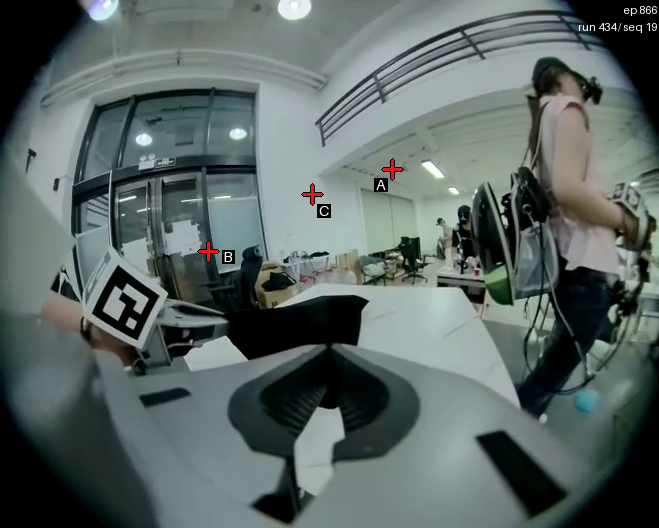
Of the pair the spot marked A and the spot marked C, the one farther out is the spot marked A.
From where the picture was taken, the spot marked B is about 7.0 ft away.
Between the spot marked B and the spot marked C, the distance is 6.9 ft.
